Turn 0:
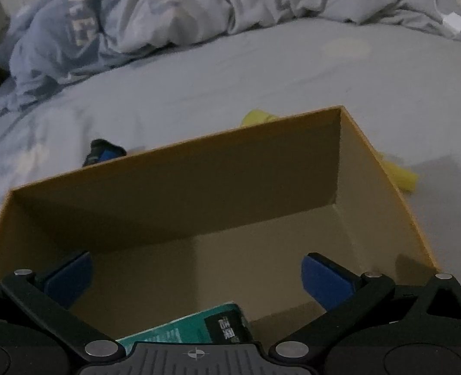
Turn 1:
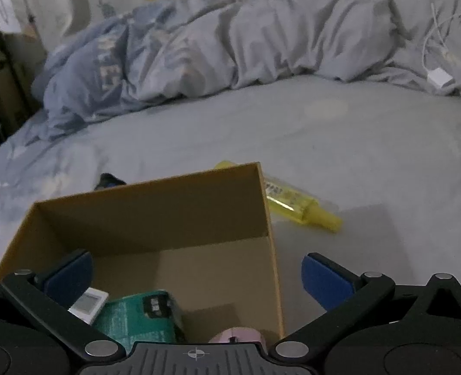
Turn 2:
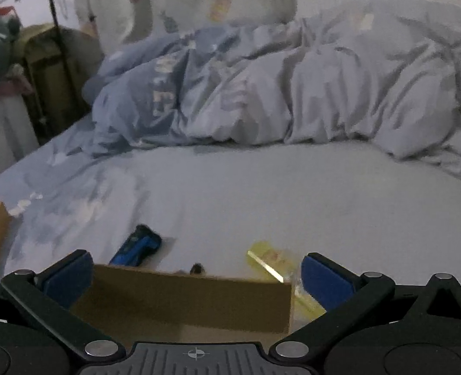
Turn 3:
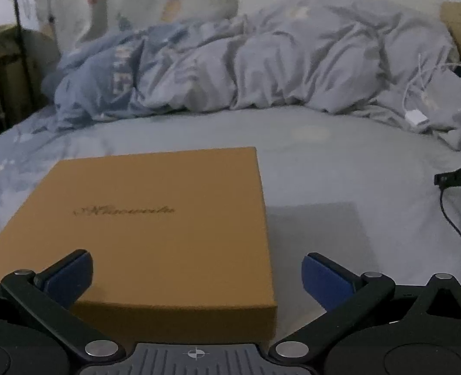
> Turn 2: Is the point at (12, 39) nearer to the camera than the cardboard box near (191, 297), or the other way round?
the cardboard box near (191, 297)
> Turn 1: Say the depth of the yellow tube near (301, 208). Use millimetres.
409 millimetres.
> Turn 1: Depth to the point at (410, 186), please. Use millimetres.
Maybe 428 millimetres.
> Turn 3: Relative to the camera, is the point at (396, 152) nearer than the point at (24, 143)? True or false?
true
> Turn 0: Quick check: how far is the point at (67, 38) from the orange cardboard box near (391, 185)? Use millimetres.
My estimate is 837 millimetres.
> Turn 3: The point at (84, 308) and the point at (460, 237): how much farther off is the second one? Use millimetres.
The point at (460, 237) sits 185 millimetres further back.
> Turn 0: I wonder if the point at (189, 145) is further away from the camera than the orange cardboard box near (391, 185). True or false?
true
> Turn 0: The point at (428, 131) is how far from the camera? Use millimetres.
Its depth is about 363 millimetres.
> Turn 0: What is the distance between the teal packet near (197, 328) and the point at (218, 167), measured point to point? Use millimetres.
Estimated: 122 millimetres.
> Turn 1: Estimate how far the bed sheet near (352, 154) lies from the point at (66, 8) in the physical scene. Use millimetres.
approx 1434 millimetres
